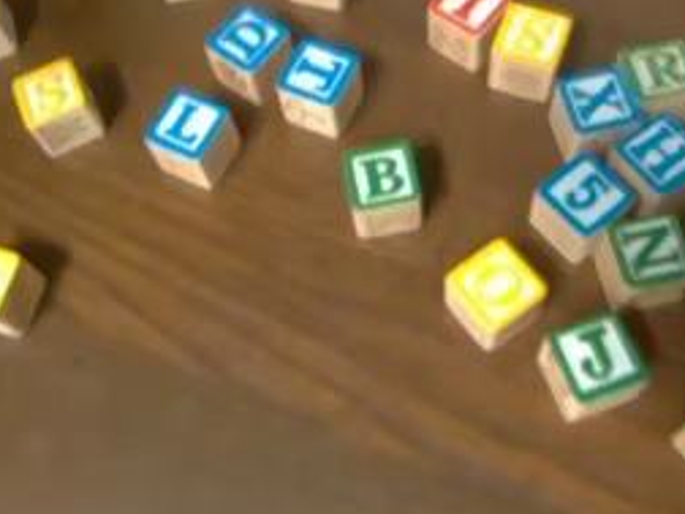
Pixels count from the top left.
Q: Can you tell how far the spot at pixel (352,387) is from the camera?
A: 380 mm.
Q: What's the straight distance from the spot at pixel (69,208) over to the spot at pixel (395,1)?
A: 195 mm.
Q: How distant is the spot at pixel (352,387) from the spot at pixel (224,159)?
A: 124 mm.
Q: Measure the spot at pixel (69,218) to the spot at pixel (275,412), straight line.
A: 140 mm.
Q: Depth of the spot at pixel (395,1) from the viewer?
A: 451 mm.
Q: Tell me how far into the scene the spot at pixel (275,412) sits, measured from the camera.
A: 379 mm.
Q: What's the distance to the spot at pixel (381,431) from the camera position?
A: 372 mm.
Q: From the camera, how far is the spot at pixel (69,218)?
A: 423 mm.
